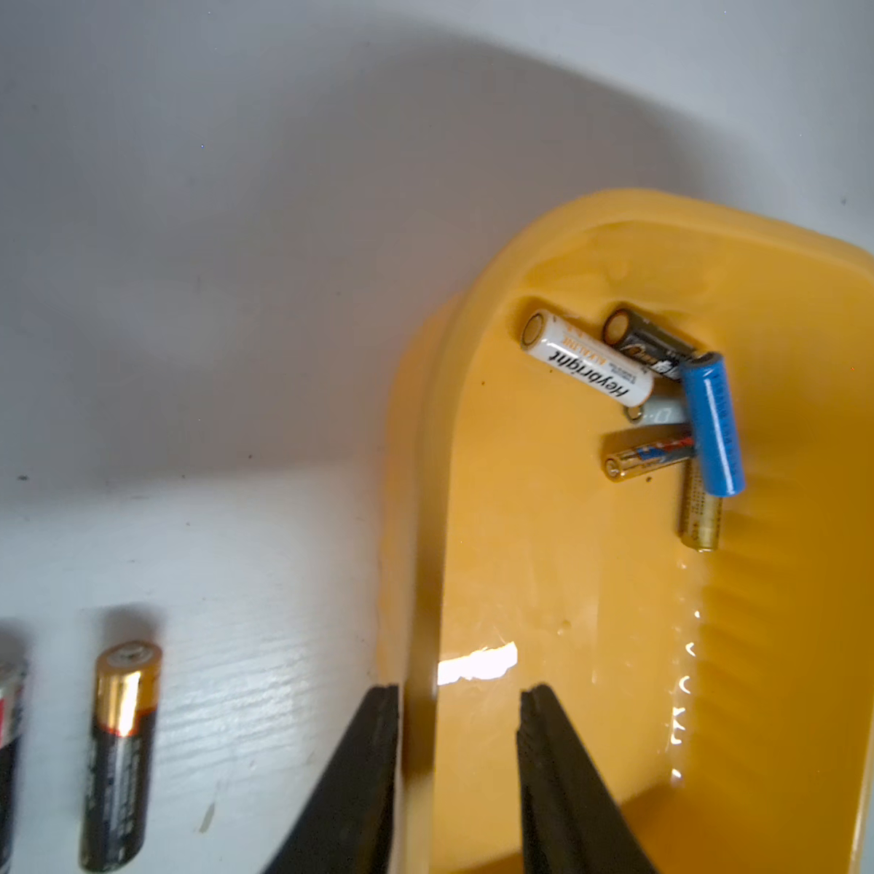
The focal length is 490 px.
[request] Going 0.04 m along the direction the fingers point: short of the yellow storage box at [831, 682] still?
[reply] yes
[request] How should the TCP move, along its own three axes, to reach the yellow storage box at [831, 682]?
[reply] 5.0 in right / 2.4 in down / 2.0 in forward
